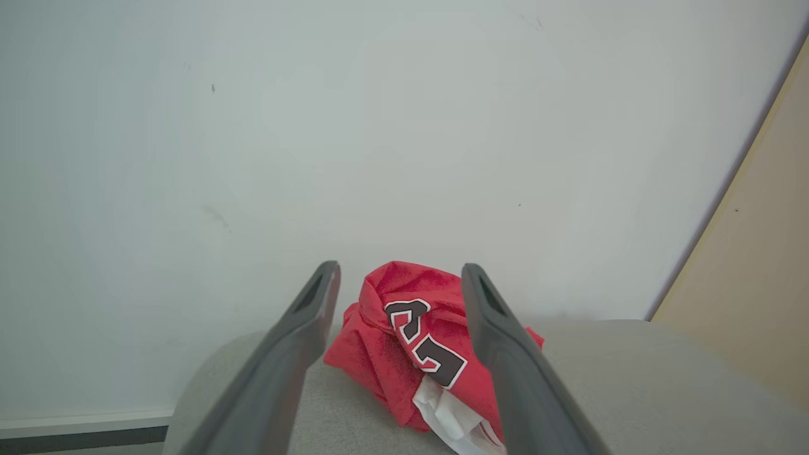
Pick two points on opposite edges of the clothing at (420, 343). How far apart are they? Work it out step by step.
True size ≈ 14.5 cm
Edges: (409, 426), (431, 268)
Size in the image = √((431 − 409)² + (426 − 268)²) = 160 px
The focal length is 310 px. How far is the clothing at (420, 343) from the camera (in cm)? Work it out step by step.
Distance = focal length × true size ÷ size in the image = 310 × 14.5 ÷ 160 = 28.1 cm
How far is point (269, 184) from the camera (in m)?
0.436
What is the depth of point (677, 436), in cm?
34.0
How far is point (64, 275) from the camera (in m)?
0.383
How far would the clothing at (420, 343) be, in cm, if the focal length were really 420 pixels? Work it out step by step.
Distance = focal length × true size ÷ size in the image = 420 × 14.5 ÷ 160 = 38.1 cm
